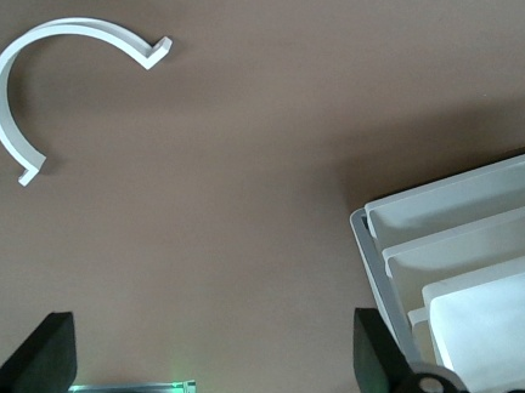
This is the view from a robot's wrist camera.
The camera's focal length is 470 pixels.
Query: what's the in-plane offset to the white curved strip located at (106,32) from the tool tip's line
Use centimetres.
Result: Left by 10.4 cm, then up by 13.1 cm
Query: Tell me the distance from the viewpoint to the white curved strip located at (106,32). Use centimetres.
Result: Approx. 38.0 cm
